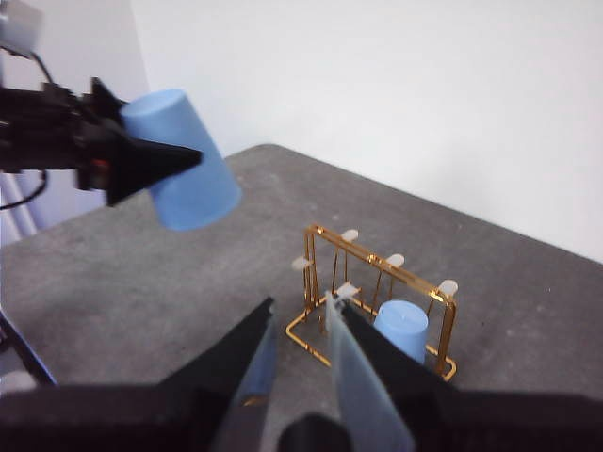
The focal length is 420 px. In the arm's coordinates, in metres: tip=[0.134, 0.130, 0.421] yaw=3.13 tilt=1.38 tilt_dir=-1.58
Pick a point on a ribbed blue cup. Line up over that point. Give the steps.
Ribbed blue cup: at (193, 198)
Going straight down, the gripper lands at: (307, 420)
Offset right in the image ≈ -0.107 m
Offset up in the image ≈ 0.264 m
Image right, in the arm's axes = (cos(yaw), sin(yaw)) = (cos(3.13), sin(3.13)) = (-1.000, 0.012)
Image up, in the arm's axes = (-sin(yaw), cos(yaw)) = (-0.012, -1.000)
Move = offset right · image right + offset up · image up = -0.107 · (-1.000, 0.012) + 0.264 · (-0.012, -1.000) = (0.104, -0.265) m
Target = tip + move = (0.134, 0.130) + (0.104, -0.265) = (0.238, -0.135) m
Distance to move = √(0.104² + (-0.265)²) = 0.285 m
Already lined up (within 0.02 m)? 0.285 ≥ 0.02, so no
